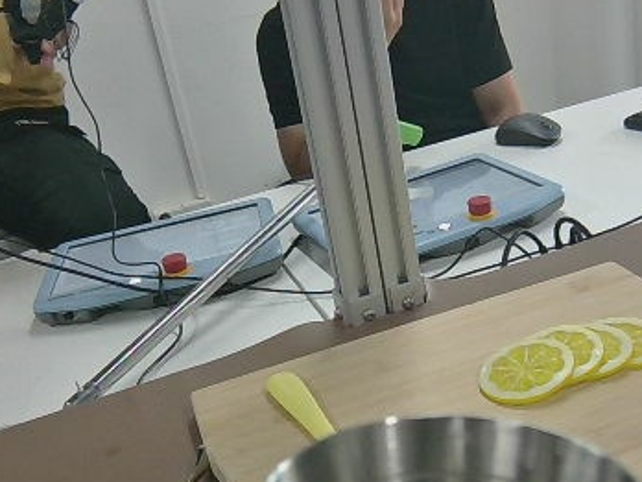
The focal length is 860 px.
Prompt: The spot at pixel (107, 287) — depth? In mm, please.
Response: 1017mm

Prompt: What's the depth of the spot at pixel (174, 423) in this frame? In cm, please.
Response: 57.5cm

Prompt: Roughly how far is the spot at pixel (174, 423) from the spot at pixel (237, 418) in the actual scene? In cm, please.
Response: 6.4cm

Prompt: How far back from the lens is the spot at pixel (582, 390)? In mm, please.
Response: 489mm

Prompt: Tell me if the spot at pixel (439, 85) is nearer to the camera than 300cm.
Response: yes

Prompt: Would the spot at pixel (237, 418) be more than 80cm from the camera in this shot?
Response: no

